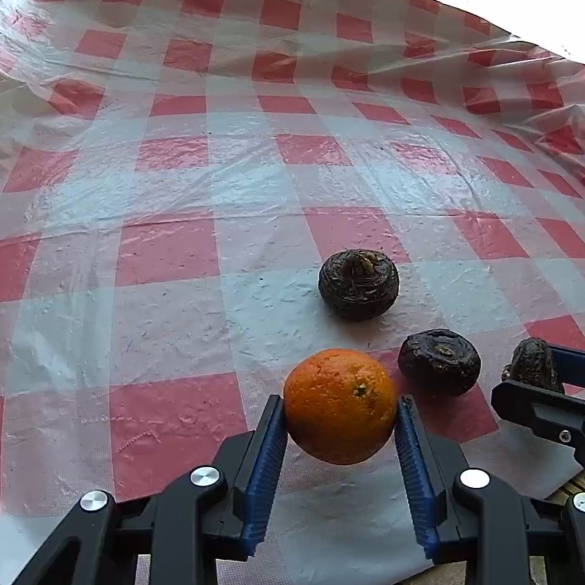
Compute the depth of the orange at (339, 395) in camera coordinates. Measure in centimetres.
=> 10.7
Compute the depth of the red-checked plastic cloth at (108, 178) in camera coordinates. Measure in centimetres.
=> 21.6
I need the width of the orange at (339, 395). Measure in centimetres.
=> 3.4
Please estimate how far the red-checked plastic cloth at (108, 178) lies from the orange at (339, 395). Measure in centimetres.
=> 23.1
